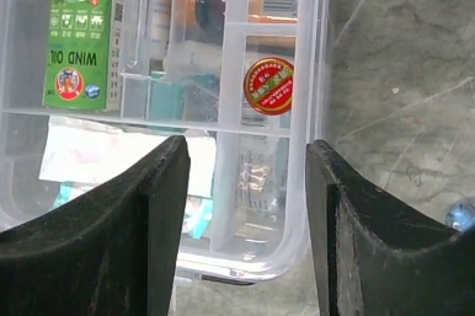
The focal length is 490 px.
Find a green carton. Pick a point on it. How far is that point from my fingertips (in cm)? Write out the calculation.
Where the fingertips would meet: pixel (255, 144), depth ~ 14.9 cm
Green carton: pixel (85, 22), depth ~ 22.4 cm
Forward = object depth - fingertip depth = 22.4 - 14.9 = 7.5 cm
Right of the fingertips ~ -8.0 cm
Down from the fingertips ~ -4.8 cm
Distance = sqrt(forward**2 + right**2 + down**2) = sqrt(7.5**2 + (-8.0)**2 + (-4.8)**2) = 12.0 cm
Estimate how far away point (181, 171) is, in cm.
14.9
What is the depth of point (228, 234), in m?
0.210
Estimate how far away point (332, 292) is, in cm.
10.8
